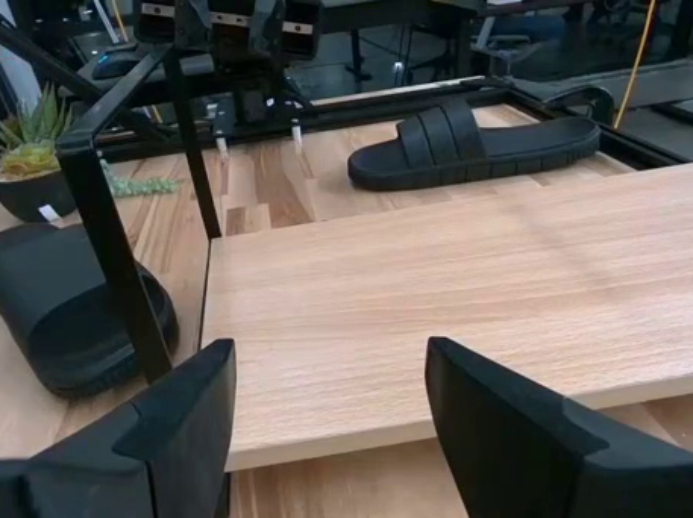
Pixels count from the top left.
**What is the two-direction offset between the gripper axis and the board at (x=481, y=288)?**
right by 3.8 inches, down by 2.0 inches

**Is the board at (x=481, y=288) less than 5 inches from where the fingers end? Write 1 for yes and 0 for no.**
0

